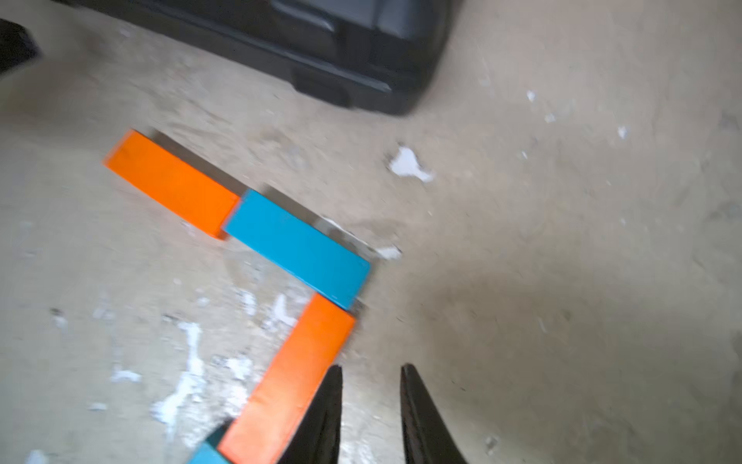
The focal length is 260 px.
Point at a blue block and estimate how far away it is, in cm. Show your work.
Location: (282, 237)
Edges: (236, 209), (360, 288)
Size in the image = sqrt((360 - 236)^2 + (288 - 209)^2) = 147 px
True size: about 9.0 cm
Depth = focal length * true size / size in the image = 260 * 9.0 / 147 = 15.9 cm
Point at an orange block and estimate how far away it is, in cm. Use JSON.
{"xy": [155, 171], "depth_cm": 16.7}
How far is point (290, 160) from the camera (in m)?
0.19
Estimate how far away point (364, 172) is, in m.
0.19
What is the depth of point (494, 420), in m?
0.15
